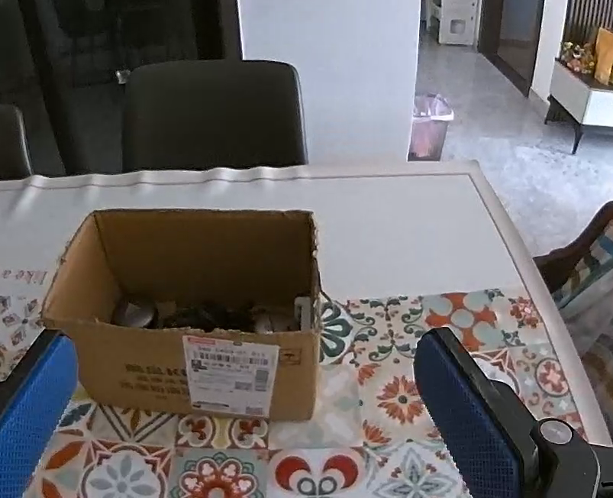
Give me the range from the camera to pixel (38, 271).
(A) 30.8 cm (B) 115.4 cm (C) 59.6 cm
C
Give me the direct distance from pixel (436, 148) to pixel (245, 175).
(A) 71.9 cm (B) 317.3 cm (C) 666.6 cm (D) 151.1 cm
D
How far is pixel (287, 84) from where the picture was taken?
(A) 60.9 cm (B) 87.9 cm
B
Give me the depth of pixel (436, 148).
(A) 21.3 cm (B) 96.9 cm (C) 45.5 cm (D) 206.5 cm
D
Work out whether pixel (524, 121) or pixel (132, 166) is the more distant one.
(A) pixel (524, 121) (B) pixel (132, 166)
A
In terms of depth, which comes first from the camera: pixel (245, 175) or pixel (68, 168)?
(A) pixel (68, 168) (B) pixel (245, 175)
B
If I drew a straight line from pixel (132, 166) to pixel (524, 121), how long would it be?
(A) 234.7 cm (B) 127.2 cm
A
